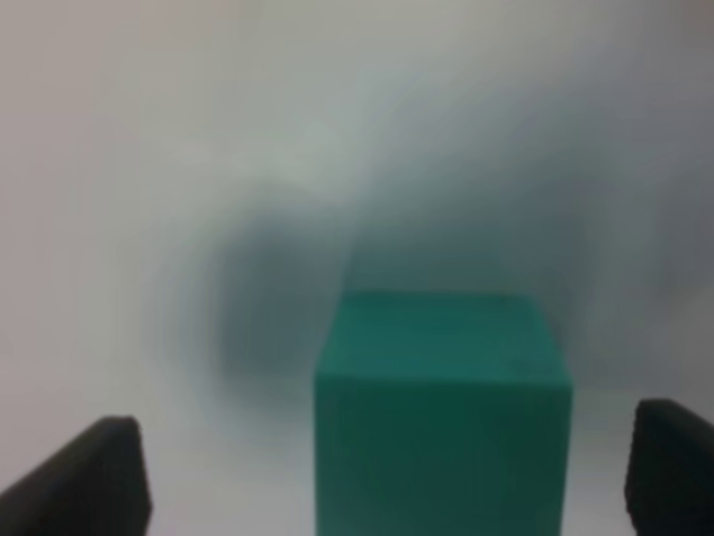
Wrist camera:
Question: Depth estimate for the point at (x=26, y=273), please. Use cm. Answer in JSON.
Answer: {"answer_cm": 14.2}

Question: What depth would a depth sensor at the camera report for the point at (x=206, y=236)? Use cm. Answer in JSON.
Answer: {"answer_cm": 13.6}

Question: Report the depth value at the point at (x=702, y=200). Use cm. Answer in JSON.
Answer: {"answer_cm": 12.6}

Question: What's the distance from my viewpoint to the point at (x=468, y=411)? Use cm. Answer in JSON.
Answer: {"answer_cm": 10.0}

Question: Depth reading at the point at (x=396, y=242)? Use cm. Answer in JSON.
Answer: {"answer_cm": 13.3}

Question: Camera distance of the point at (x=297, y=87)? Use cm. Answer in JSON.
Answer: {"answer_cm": 12.8}

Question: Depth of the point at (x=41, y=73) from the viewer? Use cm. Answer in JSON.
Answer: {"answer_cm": 13.2}

